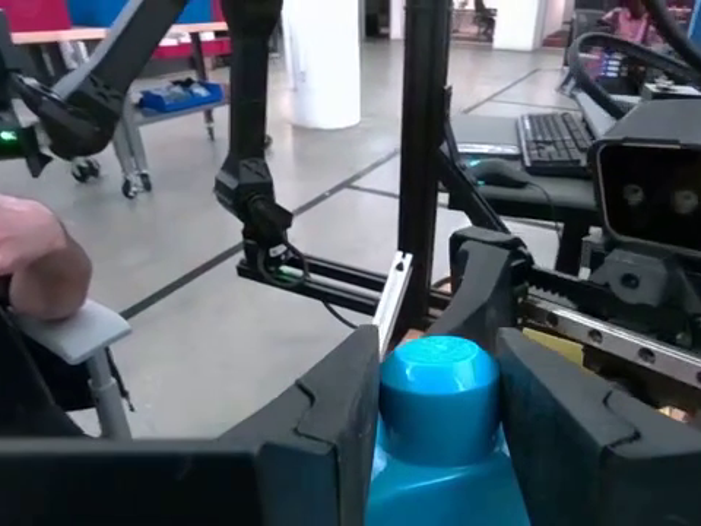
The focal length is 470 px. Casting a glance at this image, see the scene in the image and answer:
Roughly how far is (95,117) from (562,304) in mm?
492

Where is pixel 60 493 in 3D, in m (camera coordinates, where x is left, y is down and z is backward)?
(0.022, 0.018, -0.038)

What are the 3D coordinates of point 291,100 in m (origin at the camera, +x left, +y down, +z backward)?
(0.557, -1.567, -4.647)

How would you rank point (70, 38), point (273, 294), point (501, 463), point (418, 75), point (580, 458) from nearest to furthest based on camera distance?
point (580, 458)
point (501, 463)
point (418, 75)
point (273, 294)
point (70, 38)

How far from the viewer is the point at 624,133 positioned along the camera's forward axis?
0.153 metres

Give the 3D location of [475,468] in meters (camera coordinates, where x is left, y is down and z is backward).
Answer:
(-0.026, 0.042, -0.094)

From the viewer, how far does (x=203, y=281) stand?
2.346 m

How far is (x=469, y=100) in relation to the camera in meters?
4.875

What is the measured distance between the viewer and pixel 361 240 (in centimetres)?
269.2

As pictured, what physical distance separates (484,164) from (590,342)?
0.747m

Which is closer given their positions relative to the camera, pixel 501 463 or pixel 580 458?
pixel 580 458

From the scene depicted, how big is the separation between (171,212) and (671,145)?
3.158 meters

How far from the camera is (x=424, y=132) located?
48.1cm

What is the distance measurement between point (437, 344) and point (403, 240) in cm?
45.4

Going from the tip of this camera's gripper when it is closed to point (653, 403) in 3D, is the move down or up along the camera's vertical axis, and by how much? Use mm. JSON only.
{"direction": "down", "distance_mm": 36}

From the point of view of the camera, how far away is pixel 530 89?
5.103m

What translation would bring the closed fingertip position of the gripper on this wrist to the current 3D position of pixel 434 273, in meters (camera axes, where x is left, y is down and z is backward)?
(-0.102, -0.003, -0.576)

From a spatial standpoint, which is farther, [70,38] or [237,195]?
[70,38]

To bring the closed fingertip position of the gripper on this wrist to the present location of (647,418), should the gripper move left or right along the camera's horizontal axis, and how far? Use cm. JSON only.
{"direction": "right", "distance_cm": 2.0}

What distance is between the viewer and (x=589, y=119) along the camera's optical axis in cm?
102.3

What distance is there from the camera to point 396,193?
3.284 meters

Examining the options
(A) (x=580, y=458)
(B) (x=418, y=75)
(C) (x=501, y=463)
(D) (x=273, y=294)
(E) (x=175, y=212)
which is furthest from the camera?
(E) (x=175, y=212)

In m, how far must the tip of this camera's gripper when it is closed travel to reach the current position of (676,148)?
0.104

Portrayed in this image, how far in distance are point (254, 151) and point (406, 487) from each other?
0.583 metres

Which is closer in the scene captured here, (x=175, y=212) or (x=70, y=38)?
(x=70, y=38)

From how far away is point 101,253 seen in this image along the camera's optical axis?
2600mm

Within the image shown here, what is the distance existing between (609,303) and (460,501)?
0.379ft
